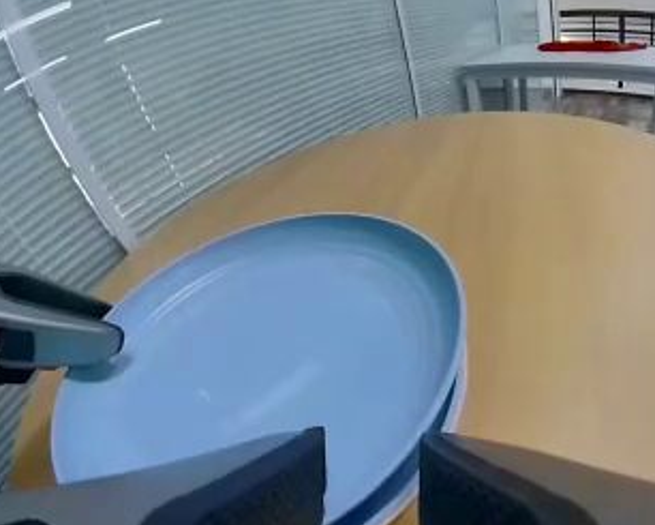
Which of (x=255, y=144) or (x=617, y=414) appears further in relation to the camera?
(x=255, y=144)

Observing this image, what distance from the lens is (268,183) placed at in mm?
668

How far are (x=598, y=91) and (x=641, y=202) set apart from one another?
4.789 metres

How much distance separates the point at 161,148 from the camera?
69.0cm

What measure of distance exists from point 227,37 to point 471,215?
0.749 metres

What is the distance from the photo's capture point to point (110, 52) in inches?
21.73

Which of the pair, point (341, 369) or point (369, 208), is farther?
point (369, 208)

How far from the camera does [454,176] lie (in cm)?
42.3

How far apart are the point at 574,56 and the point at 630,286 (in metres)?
1.554

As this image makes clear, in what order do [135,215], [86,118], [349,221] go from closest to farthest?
[349,221] → [86,118] → [135,215]

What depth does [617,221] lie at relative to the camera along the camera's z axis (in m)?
0.246

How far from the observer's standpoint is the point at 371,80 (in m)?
1.059

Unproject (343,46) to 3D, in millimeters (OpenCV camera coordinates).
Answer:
(37, -701, 943)

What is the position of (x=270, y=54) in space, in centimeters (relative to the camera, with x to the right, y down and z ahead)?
(-16.4, -56.0, 79.8)

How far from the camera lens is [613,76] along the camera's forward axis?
2.836ft

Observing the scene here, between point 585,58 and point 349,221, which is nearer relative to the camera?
point 349,221

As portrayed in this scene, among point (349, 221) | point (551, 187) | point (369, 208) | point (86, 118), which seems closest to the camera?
point (349, 221)

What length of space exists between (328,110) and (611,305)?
3.177 ft

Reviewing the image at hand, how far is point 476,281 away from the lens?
257 mm

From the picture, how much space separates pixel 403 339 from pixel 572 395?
11.2 centimetres

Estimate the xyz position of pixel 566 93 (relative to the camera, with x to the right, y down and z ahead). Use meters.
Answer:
(3.039, -2.252, 3.275)

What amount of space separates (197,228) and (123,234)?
0.214m

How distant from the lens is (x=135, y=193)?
26.54 inches
